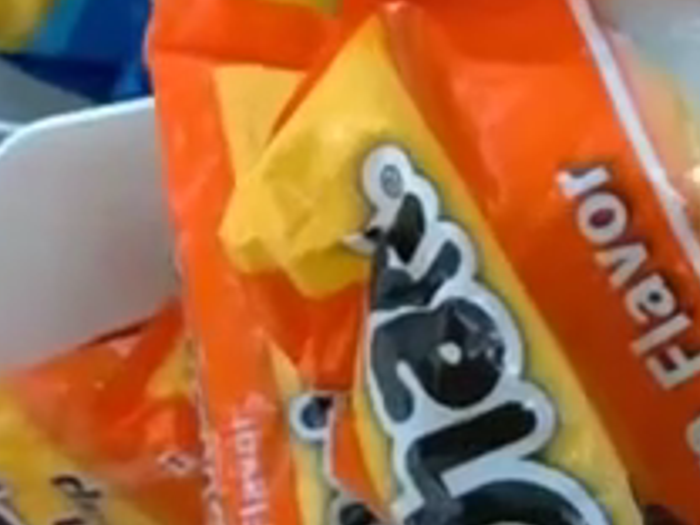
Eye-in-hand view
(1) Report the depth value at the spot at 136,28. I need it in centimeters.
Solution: Close to 21.0 cm.
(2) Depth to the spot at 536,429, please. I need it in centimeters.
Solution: Roughly 8.9 cm.
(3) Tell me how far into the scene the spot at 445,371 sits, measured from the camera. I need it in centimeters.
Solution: 9.3 cm from the camera.
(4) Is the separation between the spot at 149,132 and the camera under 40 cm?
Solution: Yes
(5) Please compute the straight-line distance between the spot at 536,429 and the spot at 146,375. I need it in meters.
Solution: Looks like 0.114 m.
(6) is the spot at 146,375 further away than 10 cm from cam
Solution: Yes
